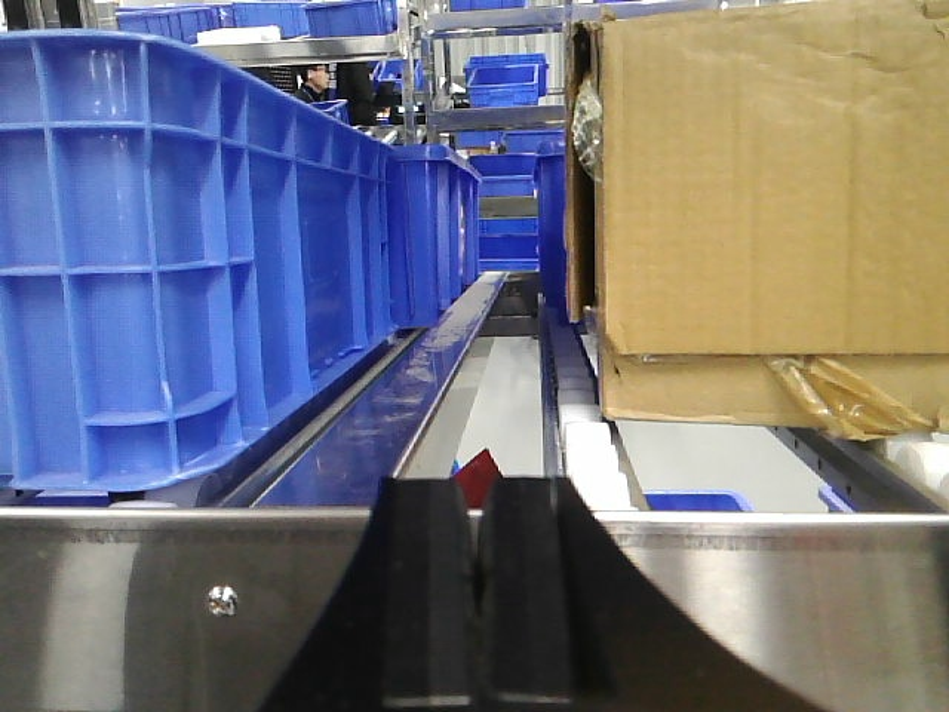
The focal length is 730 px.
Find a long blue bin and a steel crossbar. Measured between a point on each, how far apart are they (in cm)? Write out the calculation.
Long blue bin: at (165, 252), depth: about 27.3 cm
Steel crossbar: at (180, 608), depth: about 17.7 cm
Gap across the image: about 10.6 cm
Depth gap = 27.3 - 17.7 = 9.6 cm
Distance = sqrt(gap across the image^2 + depth gap^2) = sqrt(10.6^2 + 9.6^2) = 14.3 cm
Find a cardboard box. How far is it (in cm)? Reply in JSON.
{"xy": [756, 178], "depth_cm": 33.5}
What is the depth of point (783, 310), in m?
0.340
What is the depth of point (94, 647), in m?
0.181
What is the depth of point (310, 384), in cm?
39.9
